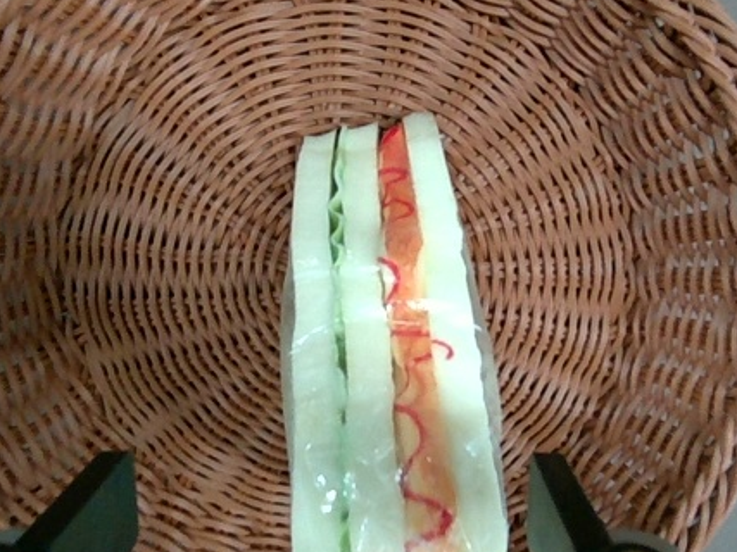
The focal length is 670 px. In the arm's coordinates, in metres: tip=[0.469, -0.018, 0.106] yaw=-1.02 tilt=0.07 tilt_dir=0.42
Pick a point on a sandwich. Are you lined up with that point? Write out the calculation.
Sandwich: at (387, 382)
Spot straight below the gripper: (338, 466)
Offset right in the picture ≈ 0.012 m
Offset up in the picture ≈ 0.018 m
Picture right, in the arm's axes = (cos(yaw), sin(yaw)) = (cos(-1.02), sin(-1.02)) = (0.523, -0.852)
Picture up, in the arm's axes = (-sin(yaw), cos(yaw)) = (0.852, 0.523)
Move = offset right * picture right + offset up * picture up = 0.012 * (0.523, -0.852) + 0.018 * (0.852, 0.523) = (0.022, -0.001) m
Target = tip + move = (0.469, -0.018) + (0.022, -0.001) = (0.491, -0.019) m
Length of the move = sqrt(0.022^2 + (-0.001)^2) = 0.022 m
Lined up (within 0.02 m)? 0.022 >= 0.02, so no
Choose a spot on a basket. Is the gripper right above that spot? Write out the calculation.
Basket: at (57, 175)
Spot straight below the gripper: (338, 466)
Offset right in the picture ≈ -0.108 m
Offset up in the picture ≈ 0.073 m
Picture right, in the arm's axes = (cos(yaw), sin(yaw)) = (cos(-1.02), sin(-1.02)) = (0.523, -0.852)
Picture up, in the arm's axes = (-sin(yaw), cos(yaw)) = (0.852, 0.523)
Move = offset right * picture right + offset up * picture up = -0.108 * (0.523, -0.852) + 0.073 * (0.852, 0.523) = (0.006, 0.130) m
Target = tip + move = (0.469, -0.018) + (0.006, 0.130) = (0.475, 0.112) m
Length of the move = sqrt(0.006^2 + 0.130^2) = 0.130 m
Lined up (within 0.02 m)? 0.130 >= 0.02, so no
